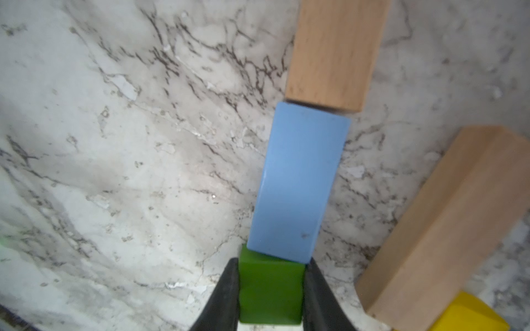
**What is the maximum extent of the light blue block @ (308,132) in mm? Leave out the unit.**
60

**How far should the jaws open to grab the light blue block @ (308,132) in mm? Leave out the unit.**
28

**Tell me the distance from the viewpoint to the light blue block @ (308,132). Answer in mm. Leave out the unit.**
71

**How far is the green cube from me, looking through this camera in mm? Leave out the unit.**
82

